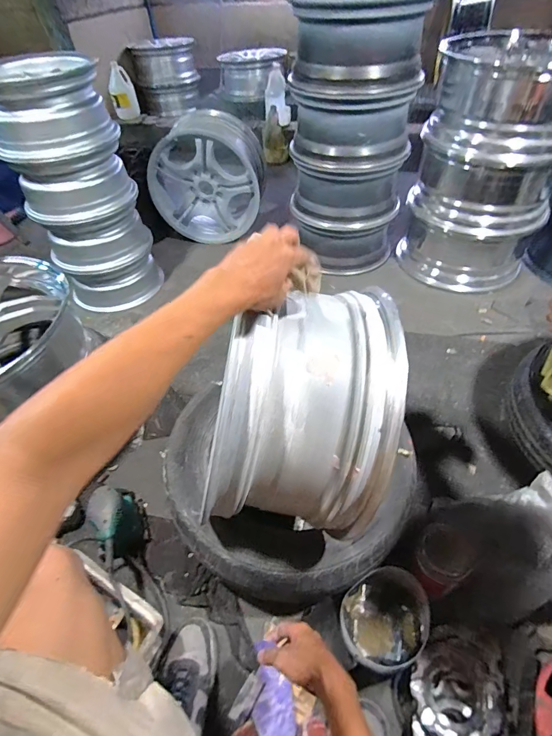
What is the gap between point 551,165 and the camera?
1.113 meters

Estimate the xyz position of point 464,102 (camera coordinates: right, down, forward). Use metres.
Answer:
(0.557, -0.786, 1.115)

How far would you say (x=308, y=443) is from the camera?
0.522 metres

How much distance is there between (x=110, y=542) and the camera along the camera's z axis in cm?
75.0

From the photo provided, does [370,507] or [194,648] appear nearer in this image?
[370,507]

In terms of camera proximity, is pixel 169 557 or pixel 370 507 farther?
pixel 169 557

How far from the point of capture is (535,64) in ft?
3.299

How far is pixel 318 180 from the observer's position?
141.0 cm

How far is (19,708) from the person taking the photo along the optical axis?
369mm

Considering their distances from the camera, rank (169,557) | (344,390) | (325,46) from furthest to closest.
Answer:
(325,46) > (169,557) > (344,390)

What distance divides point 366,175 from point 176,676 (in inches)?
58.42

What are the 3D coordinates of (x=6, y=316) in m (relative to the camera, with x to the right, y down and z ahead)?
(-0.608, -0.115, 0.851)

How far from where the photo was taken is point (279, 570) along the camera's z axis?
0.653 meters

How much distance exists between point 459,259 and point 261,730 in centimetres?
149.0

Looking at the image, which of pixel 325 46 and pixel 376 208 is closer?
pixel 325 46

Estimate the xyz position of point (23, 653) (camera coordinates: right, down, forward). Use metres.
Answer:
(-0.258, 0.292, 0.385)

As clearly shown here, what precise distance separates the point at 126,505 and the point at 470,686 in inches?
28.48

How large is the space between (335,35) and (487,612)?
149.6 centimetres

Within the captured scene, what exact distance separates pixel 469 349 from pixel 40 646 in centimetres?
121.9

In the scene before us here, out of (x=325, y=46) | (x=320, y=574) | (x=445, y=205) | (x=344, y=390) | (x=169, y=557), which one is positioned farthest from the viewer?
(x=445, y=205)

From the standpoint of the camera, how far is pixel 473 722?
60.8 centimetres

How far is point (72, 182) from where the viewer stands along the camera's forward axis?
1185 mm

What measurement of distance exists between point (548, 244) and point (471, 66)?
68.3 centimetres
